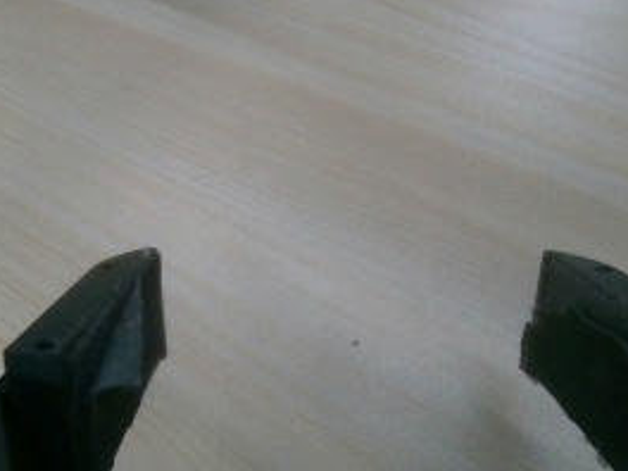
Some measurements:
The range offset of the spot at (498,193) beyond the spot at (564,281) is 6.4 cm.
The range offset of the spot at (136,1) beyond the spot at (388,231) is 6.4 cm.
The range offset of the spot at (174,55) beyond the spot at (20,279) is 4.1 cm.
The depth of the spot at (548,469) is 11.4 cm.
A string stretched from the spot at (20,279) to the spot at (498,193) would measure 14.3 cm.
